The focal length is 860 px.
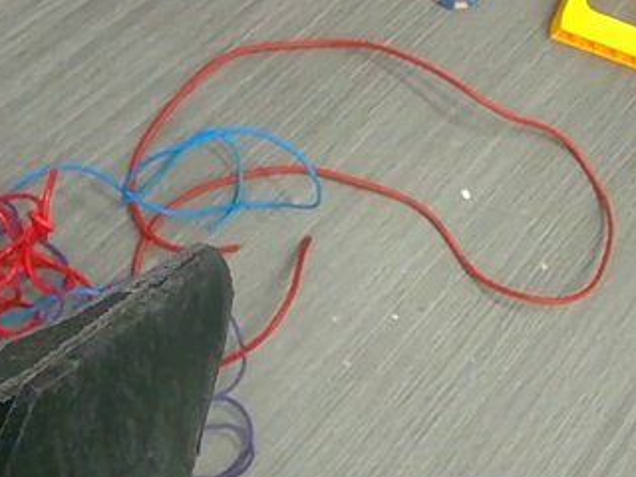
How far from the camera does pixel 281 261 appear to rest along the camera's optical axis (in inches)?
17.69

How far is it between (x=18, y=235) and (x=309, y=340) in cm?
13.9

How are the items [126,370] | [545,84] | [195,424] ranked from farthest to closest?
[545,84], [195,424], [126,370]

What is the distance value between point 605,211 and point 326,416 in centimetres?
20.5

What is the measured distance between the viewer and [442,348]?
0.462m

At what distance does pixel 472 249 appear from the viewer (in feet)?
1.564

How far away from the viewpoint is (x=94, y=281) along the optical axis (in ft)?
1.400

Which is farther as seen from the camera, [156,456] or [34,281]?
[34,281]

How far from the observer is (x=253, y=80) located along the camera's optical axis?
46.2 cm

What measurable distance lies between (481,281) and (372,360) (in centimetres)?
7.4

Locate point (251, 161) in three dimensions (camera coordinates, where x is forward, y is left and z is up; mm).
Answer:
(454, 32, 40)

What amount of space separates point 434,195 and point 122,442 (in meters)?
0.375

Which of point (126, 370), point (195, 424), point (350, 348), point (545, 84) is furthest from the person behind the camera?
point (545, 84)

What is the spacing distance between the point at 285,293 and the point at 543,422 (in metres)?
0.159

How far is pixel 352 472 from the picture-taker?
0.441 m

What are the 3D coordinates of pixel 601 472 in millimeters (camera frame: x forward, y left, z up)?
(473, -159, -132)

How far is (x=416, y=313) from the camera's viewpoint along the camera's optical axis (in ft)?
1.516

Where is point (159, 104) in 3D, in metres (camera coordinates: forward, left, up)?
(0.448, 0.075, 0.067)

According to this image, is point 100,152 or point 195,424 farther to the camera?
point 100,152

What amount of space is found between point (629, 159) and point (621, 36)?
79 millimetres

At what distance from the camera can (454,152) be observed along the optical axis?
484mm

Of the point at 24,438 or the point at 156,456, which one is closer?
the point at 24,438

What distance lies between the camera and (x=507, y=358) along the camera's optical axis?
47.0 centimetres
